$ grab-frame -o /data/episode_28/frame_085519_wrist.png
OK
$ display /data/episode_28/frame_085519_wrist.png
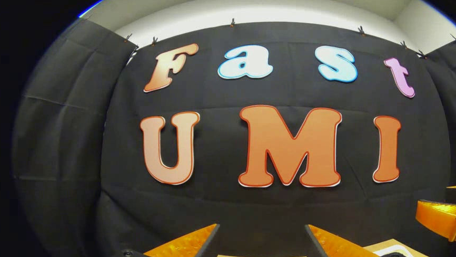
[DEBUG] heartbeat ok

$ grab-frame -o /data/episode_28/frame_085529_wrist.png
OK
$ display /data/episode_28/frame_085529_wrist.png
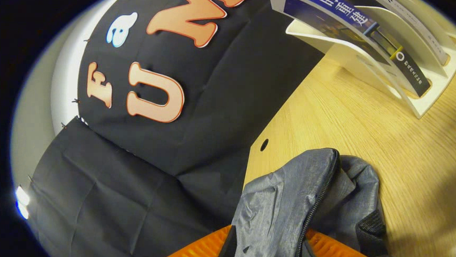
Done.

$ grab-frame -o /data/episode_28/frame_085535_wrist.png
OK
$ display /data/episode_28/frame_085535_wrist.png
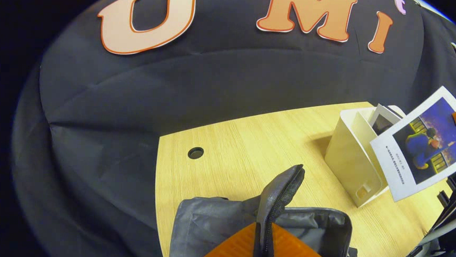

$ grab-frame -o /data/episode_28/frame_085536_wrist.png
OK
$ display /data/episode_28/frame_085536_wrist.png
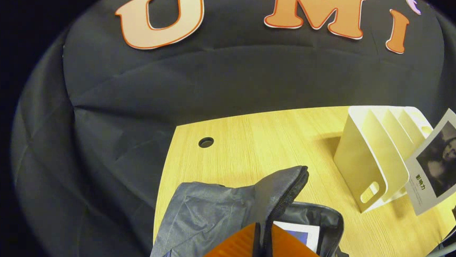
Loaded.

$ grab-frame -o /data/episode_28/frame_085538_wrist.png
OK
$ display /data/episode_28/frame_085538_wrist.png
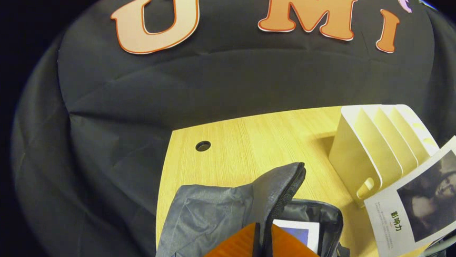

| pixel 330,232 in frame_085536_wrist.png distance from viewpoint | 206 mm |
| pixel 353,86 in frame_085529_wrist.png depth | 303 mm |
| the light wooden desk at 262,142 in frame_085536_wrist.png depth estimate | 565 mm |
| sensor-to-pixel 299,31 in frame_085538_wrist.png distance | 445 mm |
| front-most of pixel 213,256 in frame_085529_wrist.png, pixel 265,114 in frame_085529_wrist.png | pixel 213,256 in frame_085529_wrist.png |
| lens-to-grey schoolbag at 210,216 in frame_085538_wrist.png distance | 331 mm |
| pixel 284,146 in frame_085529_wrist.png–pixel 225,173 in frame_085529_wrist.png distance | 530 mm |
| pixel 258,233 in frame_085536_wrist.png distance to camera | 104 mm |
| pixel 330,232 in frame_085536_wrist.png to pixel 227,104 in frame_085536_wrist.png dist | 586 mm |
